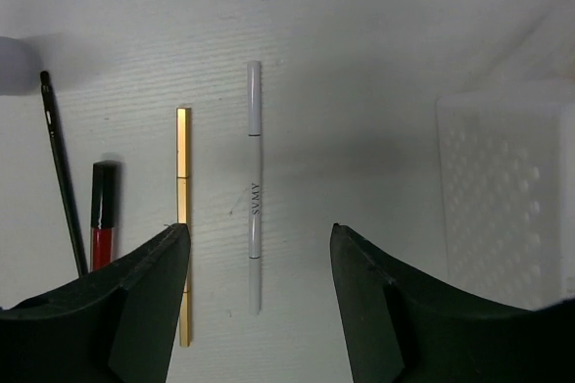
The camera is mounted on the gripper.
> If I poke the tan stick at (x=183, y=200) on its left side, will it slide toward the centre of the photo?
yes
> Suppose someone pokes the red tube at (x=103, y=215) so it slides left in the picture; does it go away from the centre or toward the centre of the frame?
away from the centre
> Compared with the red tube at (x=103, y=215), which side edge of the frame is the white stick at (x=255, y=190) farther from, left or right?
left
> Moving the thin black stick at (x=61, y=166) away from the photo's centre by pulling: which side is the puller on, right or left?
left
> If the gripper and the thin black stick at (x=61, y=166) were listed in the camera's left-to-right order, would the thin black stick at (x=61, y=166) come first?
yes
